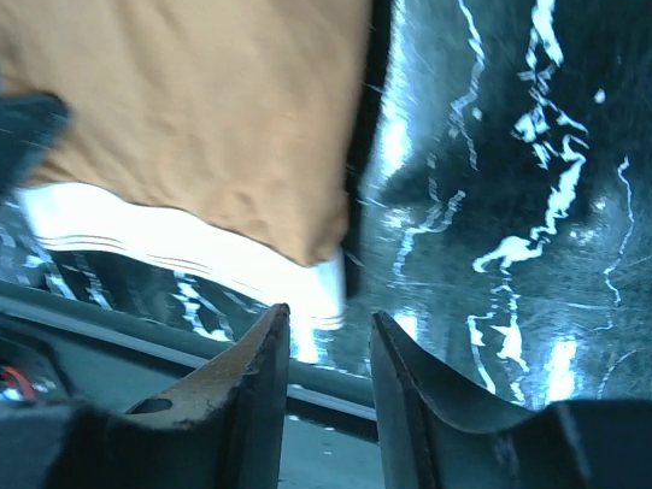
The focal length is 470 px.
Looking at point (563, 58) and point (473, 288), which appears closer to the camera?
point (563, 58)

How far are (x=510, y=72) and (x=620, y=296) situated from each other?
7.8 cm

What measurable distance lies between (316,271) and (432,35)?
0.298 ft

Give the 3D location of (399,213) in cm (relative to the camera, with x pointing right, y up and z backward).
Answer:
(2.6, 1.1, -16.7)

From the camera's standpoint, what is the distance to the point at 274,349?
0.384ft

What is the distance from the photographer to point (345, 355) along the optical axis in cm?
21.6

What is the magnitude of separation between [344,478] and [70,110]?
0.233m

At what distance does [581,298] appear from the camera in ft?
0.496

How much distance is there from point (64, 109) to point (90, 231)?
0.061 m

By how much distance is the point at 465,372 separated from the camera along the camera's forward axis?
0.619 ft

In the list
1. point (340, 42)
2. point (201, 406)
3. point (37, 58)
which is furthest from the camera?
point (37, 58)

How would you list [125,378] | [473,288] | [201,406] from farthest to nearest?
[125,378], [473,288], [201,406]

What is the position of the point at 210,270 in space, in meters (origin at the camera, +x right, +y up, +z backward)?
(-0.053, -0.012, -0.217)

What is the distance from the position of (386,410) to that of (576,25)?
4.18 inches

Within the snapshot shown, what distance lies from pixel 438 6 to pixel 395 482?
0.121 metres

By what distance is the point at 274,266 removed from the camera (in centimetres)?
19.2

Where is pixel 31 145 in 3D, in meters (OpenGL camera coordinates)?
(-0.127, 0.043, -0.205)

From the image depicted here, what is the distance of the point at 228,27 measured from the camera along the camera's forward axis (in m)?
0.148

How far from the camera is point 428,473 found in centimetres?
6.5

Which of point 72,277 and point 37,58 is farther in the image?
point 72,277

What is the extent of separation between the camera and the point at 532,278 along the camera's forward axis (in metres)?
0.156

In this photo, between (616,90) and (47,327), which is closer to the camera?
(616,90)

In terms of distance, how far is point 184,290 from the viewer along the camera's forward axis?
9.75 inches
